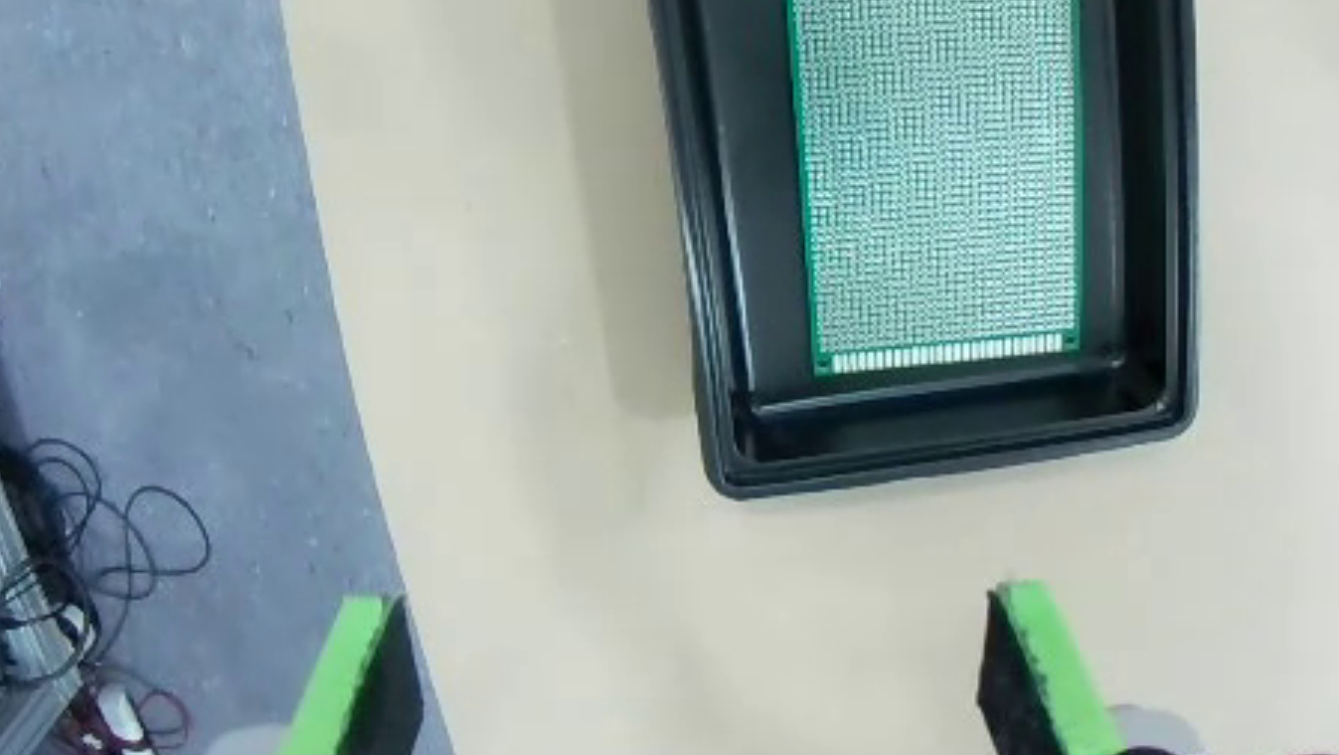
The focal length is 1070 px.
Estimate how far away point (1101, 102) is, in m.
0.282
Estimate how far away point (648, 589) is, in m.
0.337
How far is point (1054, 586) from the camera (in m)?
0.335
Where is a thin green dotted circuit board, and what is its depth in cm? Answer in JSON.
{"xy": [931, 52], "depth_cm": 28.0}
